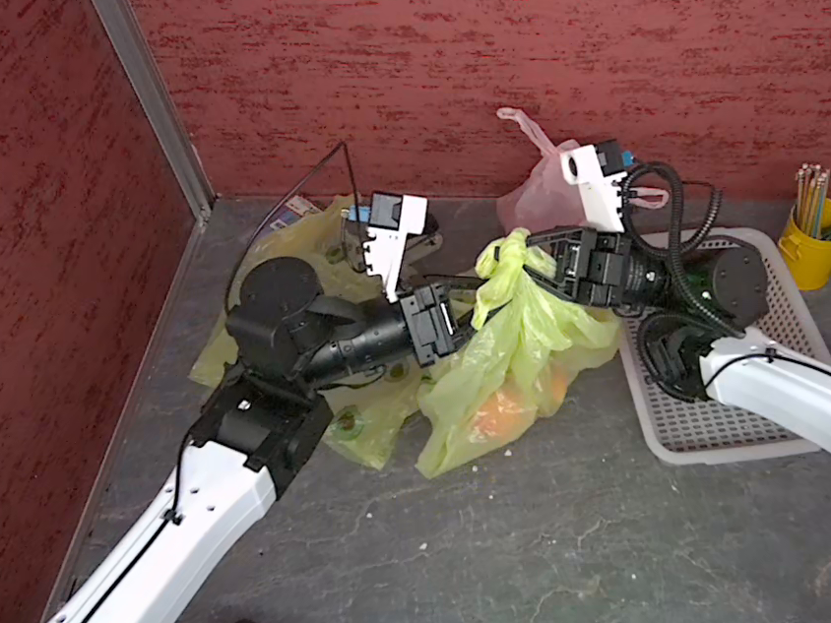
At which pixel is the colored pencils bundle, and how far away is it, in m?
(812, 180), 1.024 m
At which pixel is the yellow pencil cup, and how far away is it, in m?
(816, 263), 1.071 m
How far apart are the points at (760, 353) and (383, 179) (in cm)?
79.3
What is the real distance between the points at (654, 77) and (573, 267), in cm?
55.5
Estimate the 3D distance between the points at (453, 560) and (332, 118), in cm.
68.4
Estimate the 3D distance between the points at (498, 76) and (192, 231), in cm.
61.0
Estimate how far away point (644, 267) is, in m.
0.634
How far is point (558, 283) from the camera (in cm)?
61.3
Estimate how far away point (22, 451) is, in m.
0.813
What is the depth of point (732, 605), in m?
0.826
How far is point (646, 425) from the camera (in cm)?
85.6
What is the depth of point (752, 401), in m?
0.611
